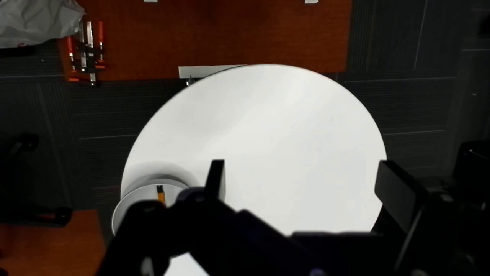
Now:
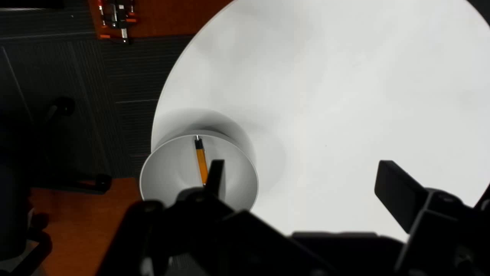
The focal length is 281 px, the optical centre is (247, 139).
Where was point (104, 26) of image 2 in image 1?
[73, 70]
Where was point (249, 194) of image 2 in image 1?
hidden
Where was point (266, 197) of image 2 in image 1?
hidden
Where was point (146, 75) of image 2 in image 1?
[112, 114]
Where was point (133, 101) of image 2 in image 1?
[98, 137]
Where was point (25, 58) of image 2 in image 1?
out of view
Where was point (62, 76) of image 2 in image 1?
[28, 114]
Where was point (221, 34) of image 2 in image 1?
[179, 109]
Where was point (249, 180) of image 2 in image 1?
hidden
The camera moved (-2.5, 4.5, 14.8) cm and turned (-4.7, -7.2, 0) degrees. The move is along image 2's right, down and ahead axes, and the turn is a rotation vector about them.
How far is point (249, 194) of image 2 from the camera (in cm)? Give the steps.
Same point in image 1: hidden, so can't triangulate
Estimated depth ~ 43.6 cm
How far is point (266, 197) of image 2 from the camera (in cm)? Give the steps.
Same point in image 1: hidden, so can't triangulate
Estimated depth ~ 50.5 cm
